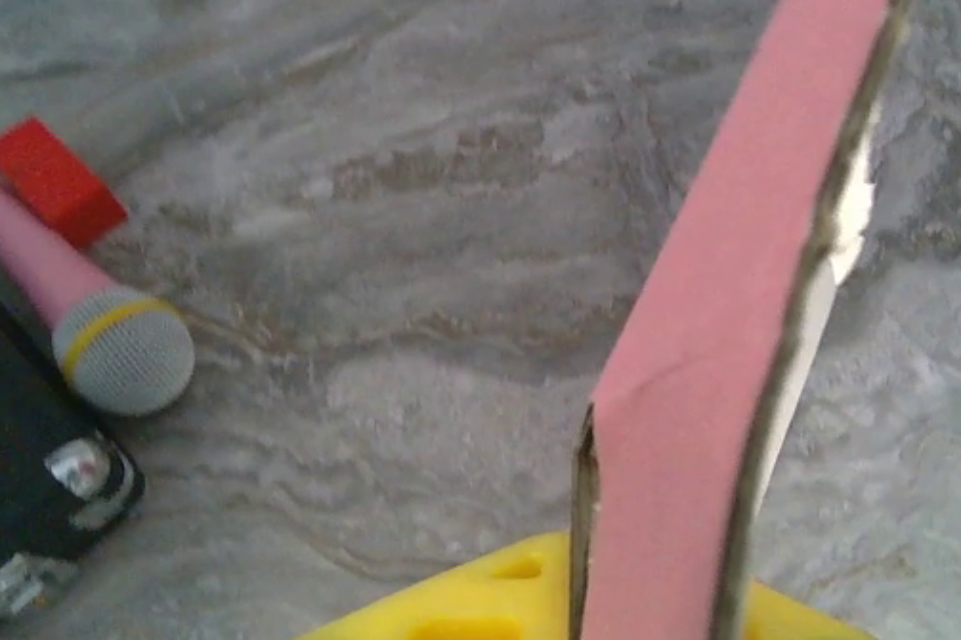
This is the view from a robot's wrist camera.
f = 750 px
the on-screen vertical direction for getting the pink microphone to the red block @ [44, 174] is up
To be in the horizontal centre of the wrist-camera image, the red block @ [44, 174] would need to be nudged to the right.
